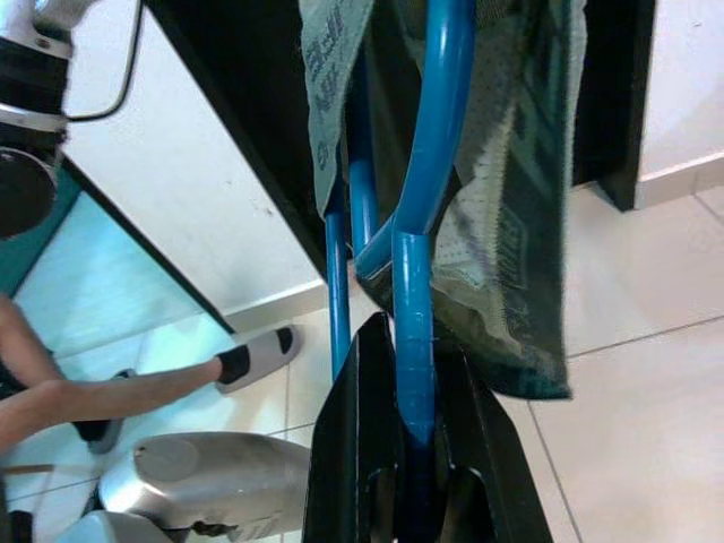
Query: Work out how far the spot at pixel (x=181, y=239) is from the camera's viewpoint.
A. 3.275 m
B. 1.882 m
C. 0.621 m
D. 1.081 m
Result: D
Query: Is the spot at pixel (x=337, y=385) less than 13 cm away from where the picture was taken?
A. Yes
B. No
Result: A
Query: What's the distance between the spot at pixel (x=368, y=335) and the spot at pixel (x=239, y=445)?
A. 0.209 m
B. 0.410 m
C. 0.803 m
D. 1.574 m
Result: B
